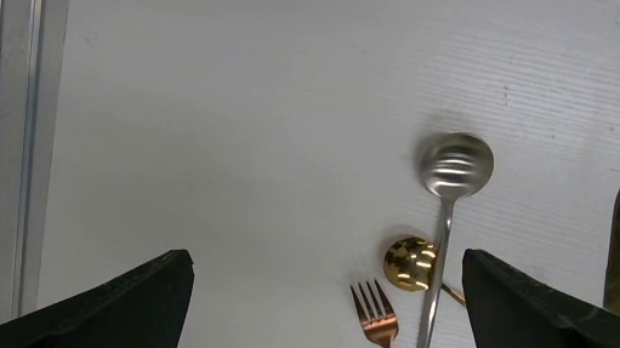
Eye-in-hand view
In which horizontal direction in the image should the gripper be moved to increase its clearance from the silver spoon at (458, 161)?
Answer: left
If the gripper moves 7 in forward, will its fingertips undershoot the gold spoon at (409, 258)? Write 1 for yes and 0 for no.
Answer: 0
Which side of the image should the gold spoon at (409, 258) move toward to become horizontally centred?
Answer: left
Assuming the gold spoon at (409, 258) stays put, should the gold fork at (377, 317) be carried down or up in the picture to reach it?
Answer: up
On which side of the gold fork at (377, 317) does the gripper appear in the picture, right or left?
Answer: left
